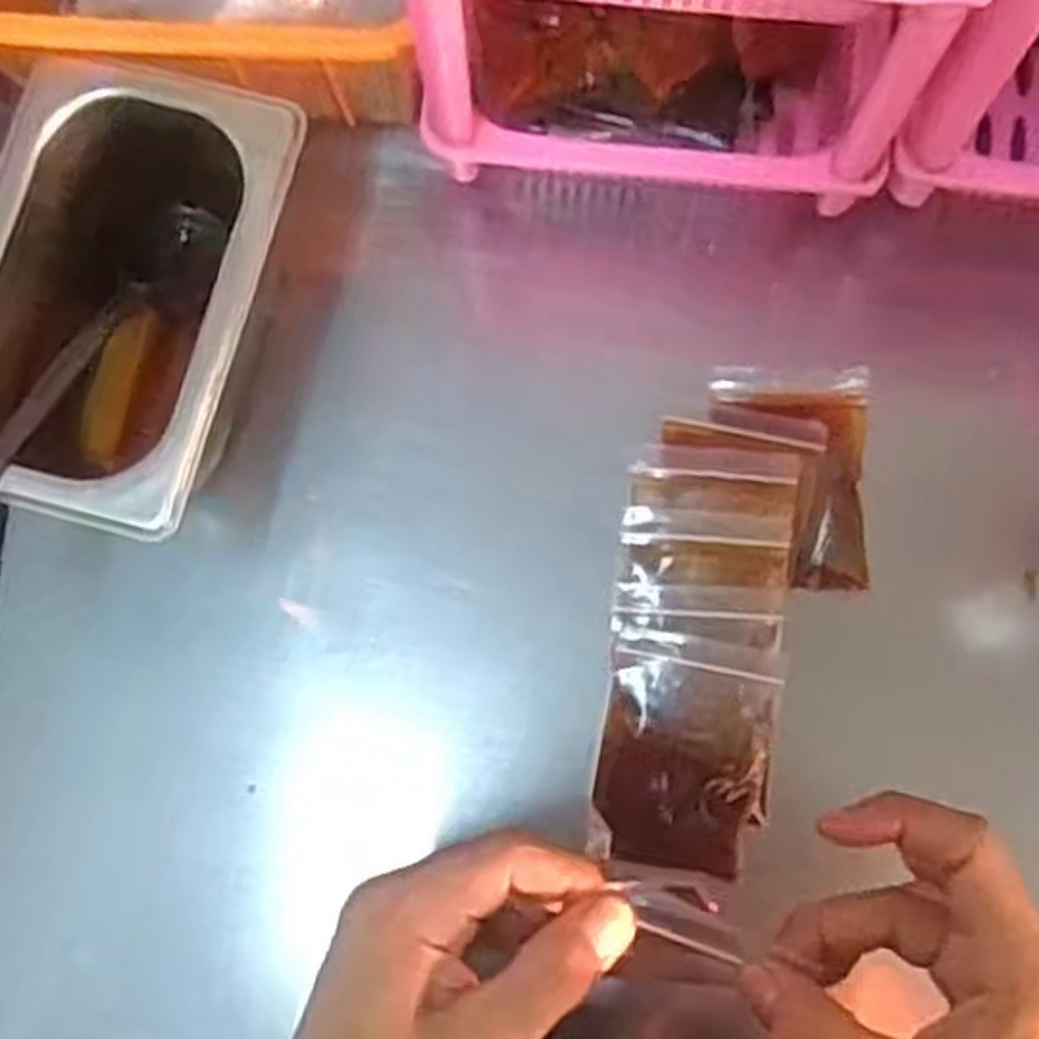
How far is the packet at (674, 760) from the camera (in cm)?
50.7
